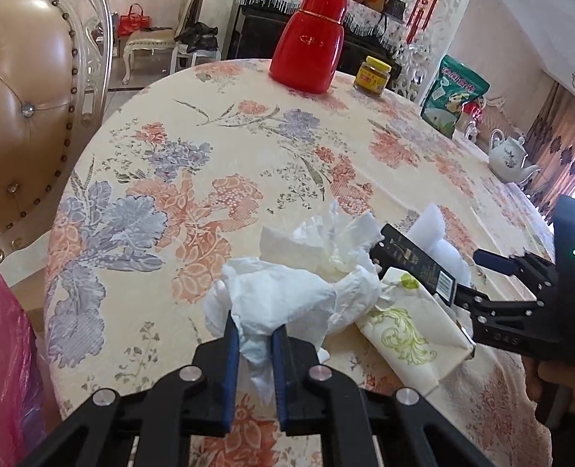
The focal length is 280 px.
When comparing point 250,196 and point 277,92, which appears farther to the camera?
point 277,92

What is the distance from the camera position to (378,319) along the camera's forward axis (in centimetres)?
17.5

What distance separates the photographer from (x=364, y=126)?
0.506m

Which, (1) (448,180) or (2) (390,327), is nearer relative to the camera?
(2) (390,327)

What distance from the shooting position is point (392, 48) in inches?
86.37

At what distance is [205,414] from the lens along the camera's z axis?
0.196 ft

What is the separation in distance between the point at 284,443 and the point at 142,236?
173 mm

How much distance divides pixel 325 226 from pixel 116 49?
3.736m

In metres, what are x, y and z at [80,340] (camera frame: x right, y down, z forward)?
(-0.122, 0.064, 0.127)

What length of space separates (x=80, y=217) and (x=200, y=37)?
2.218 m

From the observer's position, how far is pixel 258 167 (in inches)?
11.69

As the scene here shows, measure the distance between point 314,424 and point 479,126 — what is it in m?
4.299

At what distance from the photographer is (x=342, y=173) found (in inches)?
13.65

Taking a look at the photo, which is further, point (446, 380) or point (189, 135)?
point (189, 135)

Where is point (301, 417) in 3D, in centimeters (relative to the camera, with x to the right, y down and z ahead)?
(0.5, 4.7, 6.2)

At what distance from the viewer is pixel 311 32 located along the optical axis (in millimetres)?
457

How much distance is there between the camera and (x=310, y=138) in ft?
1.264

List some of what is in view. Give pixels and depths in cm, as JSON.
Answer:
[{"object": "folded napkin", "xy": [403, 329], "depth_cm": 16.7}, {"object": "crumpled tissue", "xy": [276, 301], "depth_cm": 11.3}, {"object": "floral tablecloth", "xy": [174, 154], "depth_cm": 27.1}]
